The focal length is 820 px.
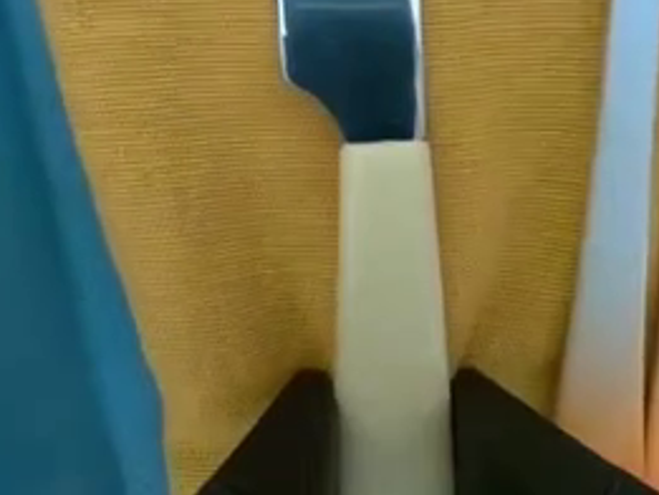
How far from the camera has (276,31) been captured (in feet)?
0.319

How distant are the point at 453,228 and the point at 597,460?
35mm

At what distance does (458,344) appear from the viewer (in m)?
0.104

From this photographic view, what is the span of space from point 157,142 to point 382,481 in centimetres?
5.0

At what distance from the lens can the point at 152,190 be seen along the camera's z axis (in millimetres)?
100

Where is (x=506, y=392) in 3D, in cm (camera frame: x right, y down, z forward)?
(2.1, 1.7, 9.7)

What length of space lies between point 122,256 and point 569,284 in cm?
5.7

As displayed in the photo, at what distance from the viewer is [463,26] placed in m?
0.098

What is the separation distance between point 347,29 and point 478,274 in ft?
0.111

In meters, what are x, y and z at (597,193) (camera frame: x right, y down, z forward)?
(0.033, -0.007, 0.102)

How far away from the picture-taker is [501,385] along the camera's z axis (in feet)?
0.324

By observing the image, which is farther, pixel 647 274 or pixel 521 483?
pixel 647 274

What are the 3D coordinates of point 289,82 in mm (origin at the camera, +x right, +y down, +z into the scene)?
(-5, -20, 98)

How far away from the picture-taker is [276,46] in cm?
9.8

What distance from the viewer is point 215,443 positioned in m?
0.106

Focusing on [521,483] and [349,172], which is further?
[349,172]

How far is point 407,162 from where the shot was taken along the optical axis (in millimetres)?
99

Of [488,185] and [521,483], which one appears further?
[488,185]

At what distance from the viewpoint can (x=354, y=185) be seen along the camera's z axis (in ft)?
0.324

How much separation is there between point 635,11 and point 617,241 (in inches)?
1.08
